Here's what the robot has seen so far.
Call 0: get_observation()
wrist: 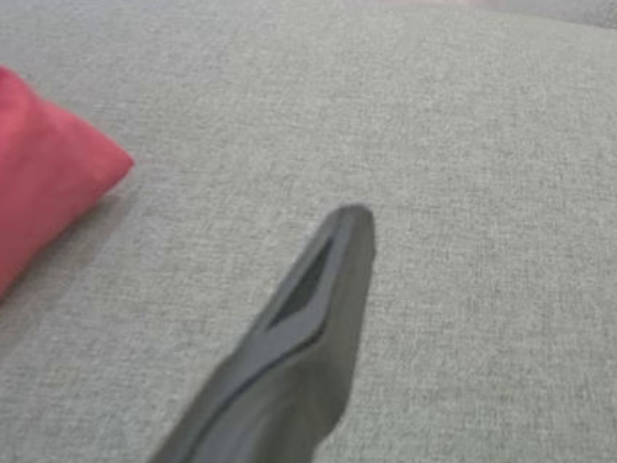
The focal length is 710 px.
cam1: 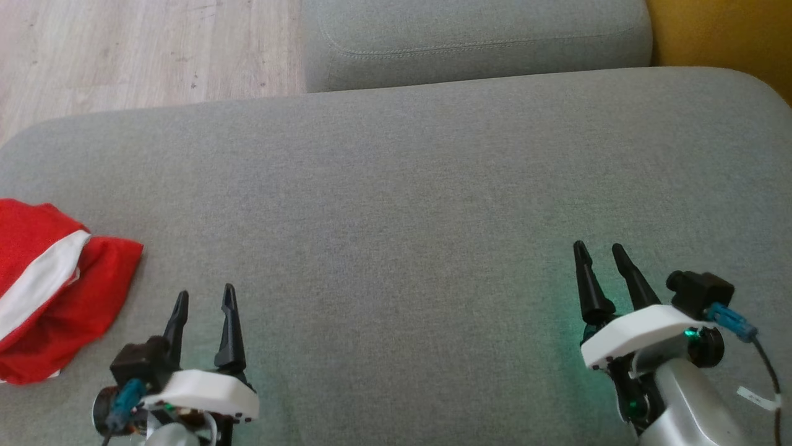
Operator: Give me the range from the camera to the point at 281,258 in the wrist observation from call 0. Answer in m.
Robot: roughly 0.220m
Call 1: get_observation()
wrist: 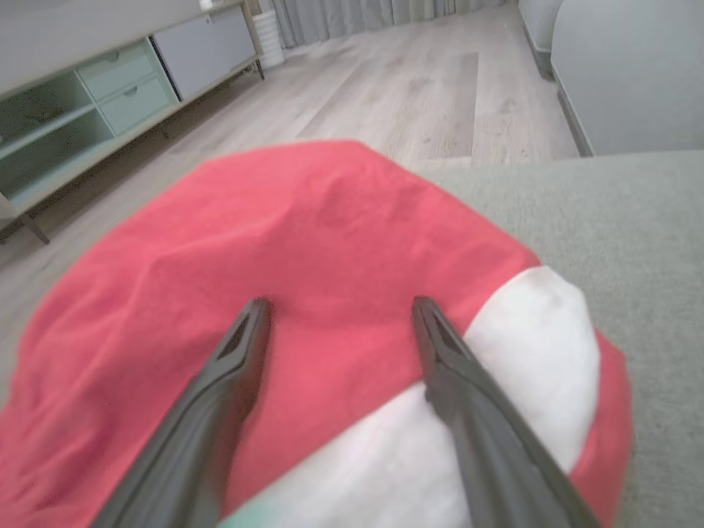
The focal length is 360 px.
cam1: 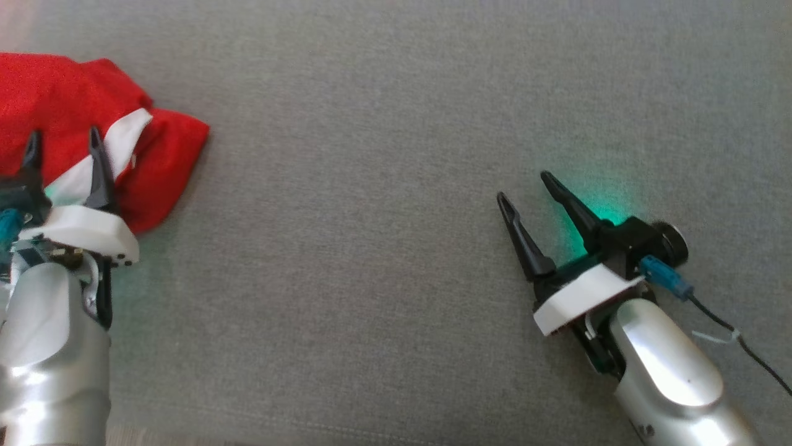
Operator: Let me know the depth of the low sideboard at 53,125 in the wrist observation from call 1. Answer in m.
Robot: roughly 1.328m
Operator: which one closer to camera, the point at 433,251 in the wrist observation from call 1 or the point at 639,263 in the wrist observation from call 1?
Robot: the point at 433,251 in the wrist observation from call 1
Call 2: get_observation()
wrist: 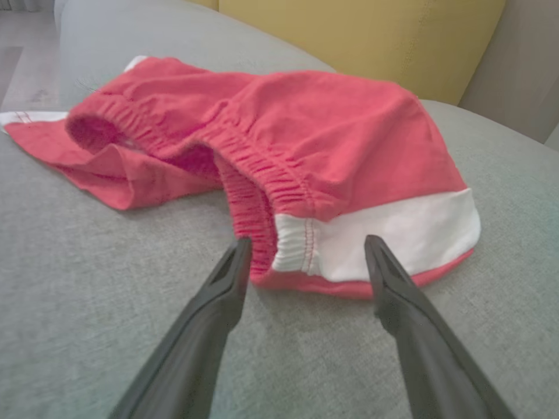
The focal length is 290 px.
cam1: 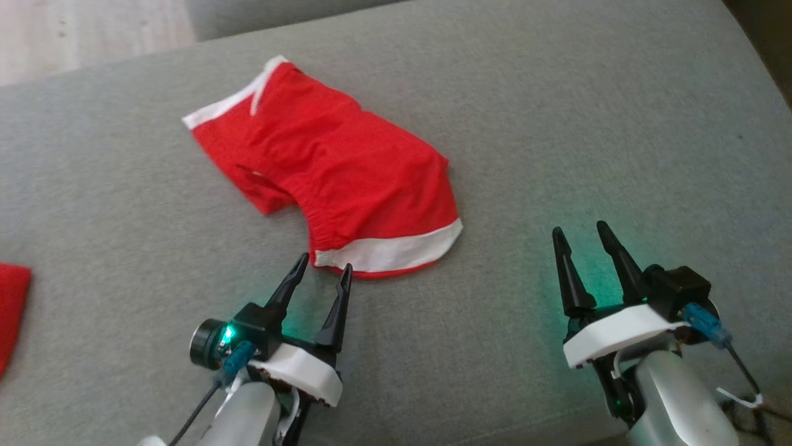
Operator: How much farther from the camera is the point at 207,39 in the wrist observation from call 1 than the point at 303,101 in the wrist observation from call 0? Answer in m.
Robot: 1.760m
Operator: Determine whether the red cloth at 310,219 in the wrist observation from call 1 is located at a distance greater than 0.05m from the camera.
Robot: yep
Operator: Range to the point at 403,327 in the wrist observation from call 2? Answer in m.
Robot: roughly 0.073m
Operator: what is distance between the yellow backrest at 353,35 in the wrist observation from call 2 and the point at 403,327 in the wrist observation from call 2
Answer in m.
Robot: roughly 0.777m
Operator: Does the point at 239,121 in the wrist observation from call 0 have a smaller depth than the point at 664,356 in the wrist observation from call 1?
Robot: nope
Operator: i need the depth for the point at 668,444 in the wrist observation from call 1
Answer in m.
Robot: roughly 0.124m
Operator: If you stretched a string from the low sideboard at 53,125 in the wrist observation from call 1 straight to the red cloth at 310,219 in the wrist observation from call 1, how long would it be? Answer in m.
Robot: roughly 1.749m
